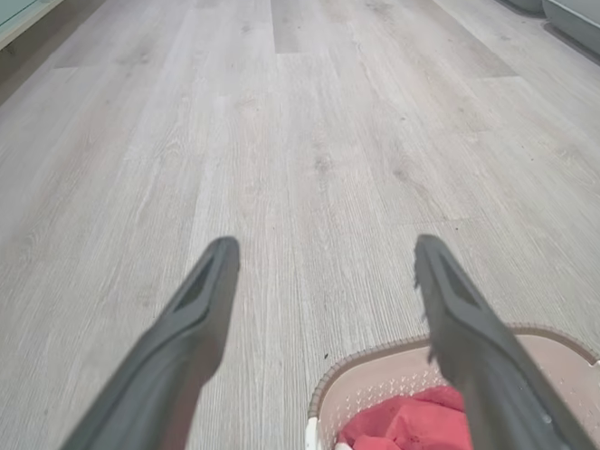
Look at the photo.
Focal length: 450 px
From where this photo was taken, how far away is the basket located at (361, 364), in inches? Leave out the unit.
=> 18.1
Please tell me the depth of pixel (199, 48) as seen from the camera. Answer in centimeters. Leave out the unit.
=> 161.7
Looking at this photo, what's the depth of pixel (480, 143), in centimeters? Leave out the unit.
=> 102.0
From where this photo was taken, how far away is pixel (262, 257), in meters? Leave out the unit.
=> 0.792
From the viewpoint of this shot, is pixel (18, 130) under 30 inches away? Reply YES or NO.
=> NO
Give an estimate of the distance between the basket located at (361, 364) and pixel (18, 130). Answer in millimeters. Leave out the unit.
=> 1179
